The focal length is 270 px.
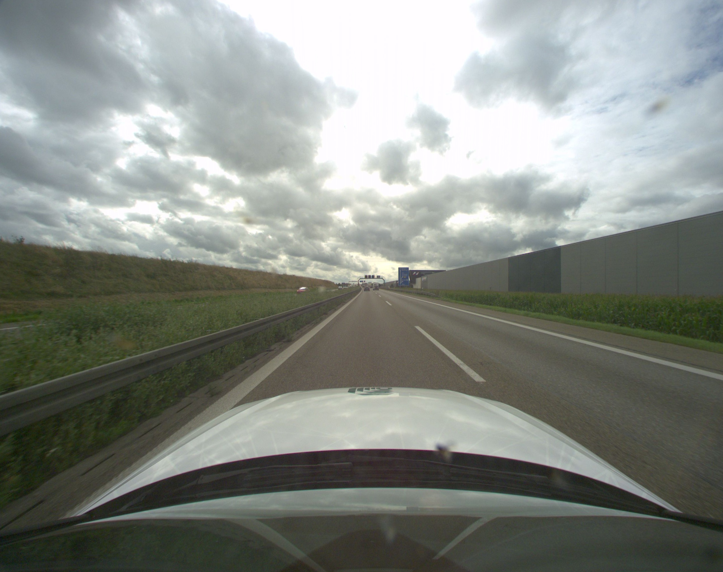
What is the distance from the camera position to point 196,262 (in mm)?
44161

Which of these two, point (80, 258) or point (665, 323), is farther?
point (80, 258)

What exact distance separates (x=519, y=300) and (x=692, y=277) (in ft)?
155

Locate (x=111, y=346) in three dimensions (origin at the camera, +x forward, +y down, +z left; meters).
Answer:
(3.42, 0.78, 3.22)

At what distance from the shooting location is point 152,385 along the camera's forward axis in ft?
10.9

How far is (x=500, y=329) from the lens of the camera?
9.32m

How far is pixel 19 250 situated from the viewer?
21.5m

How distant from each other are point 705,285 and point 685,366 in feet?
213

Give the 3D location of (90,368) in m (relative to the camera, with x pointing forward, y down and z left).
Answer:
(2.82, 0.86, 2.88)

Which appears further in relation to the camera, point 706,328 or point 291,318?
point 706,328

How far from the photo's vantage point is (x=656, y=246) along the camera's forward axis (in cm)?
5319

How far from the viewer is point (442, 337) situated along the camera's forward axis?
7.98 meters

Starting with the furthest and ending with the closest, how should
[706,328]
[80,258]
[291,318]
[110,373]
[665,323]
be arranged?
1. [80,258]
2. [665,323]
3. [706,328]
4. [291,318]
5. [110,373]

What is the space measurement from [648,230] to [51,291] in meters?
88.0

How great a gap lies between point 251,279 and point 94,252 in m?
29.6

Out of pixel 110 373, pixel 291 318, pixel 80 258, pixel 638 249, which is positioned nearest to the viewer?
pixel 110 373

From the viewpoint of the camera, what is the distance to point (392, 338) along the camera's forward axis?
7.87m

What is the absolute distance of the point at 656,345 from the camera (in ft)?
22.1

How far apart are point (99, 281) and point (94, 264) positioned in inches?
112

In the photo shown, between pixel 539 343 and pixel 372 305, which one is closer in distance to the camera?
pixel 539 343

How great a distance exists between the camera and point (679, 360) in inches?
209

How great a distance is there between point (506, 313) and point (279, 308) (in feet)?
40.3

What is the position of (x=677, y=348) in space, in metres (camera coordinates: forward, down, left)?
(6.49, 1.51, -7.45)
